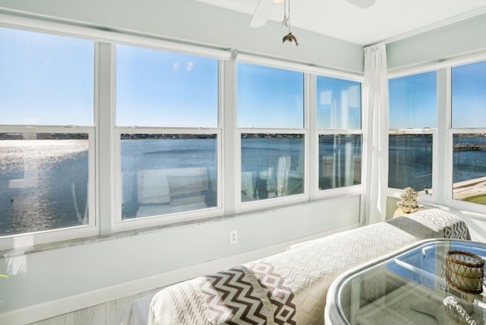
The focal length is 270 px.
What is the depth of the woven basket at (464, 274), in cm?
110.9
